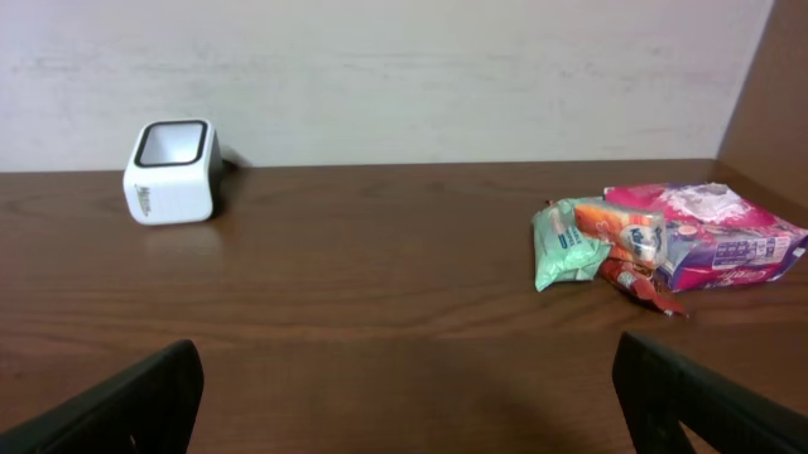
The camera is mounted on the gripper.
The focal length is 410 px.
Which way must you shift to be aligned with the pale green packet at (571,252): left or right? It's right for the pale green packet at (571,252).
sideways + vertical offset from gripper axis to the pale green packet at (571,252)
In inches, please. Shift 6.0 in to the right and 4.1 in down.
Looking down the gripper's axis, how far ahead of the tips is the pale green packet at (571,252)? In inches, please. Roughly 10.1 in.
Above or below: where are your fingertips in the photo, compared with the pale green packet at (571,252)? In the photo, the fingertips are below the pale green packet at (571,252).
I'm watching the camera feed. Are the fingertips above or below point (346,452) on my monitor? In the photo, the fingertips are above point (346,452).
